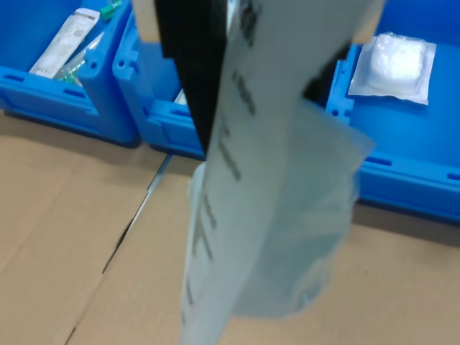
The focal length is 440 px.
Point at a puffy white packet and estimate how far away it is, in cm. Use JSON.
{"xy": [394, 62], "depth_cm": 41.7}
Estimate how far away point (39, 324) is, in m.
0.318
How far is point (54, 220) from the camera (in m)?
0.371
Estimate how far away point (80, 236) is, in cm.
36.2
